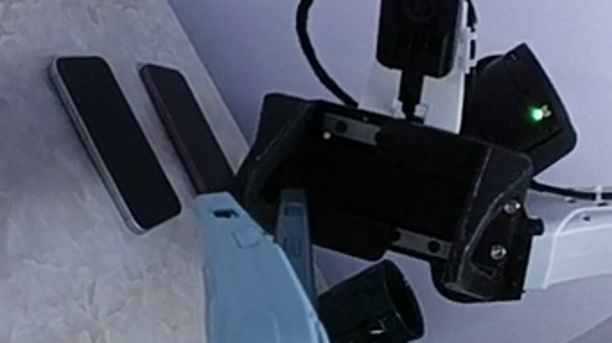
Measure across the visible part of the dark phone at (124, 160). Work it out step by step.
Real size ≈ 14.7 cm
Edges: (70, 57), (158, 225)
Apparent size = √((158 − 70)² + (225 − 57)²) = 190 px
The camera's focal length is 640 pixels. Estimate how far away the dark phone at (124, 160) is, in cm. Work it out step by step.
Distance = focal length × real size / apparent size = 640 × 14.7 / 190 = 49.5 cm
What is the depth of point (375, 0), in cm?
71.8
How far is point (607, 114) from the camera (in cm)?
64.7
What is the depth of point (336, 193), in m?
0.291
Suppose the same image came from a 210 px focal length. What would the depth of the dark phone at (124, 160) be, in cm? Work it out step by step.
Distance = focal length × real size / apparent size = 210 × 14.7 / 190 = 16.2 cm
